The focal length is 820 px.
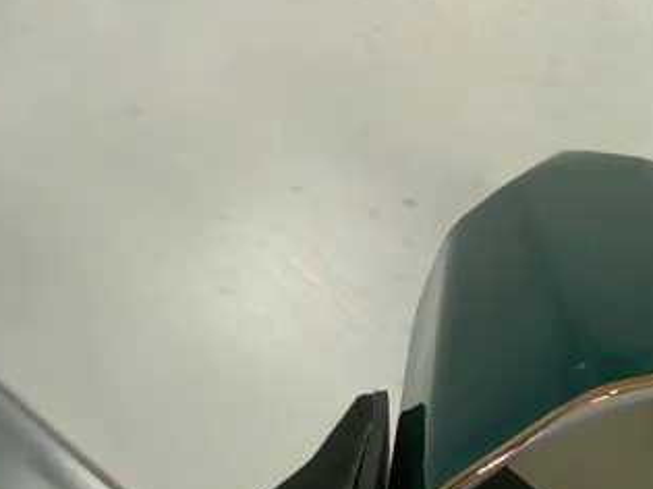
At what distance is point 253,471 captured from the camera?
14.49 inches

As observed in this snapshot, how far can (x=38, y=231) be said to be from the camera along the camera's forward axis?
1.340 ft

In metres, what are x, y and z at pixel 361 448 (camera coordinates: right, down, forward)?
(0.005, 0.028, 0.110)

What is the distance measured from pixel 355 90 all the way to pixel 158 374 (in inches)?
6.22

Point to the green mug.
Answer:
(610, 289)

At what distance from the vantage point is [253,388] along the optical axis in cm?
36.9

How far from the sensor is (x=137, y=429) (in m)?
0.39

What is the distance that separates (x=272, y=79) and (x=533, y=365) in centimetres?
28.8

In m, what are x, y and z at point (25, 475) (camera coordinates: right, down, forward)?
(-0.144, 0.112, 0.404)

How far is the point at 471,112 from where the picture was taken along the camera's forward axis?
1.105ft

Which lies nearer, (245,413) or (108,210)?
(245,413)

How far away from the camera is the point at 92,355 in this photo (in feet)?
1.30

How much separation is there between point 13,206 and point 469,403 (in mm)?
355

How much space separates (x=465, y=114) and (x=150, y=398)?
0.19m

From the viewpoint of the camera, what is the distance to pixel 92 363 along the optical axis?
0.40m

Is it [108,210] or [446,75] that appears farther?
[108,210]

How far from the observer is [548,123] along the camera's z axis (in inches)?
12.83
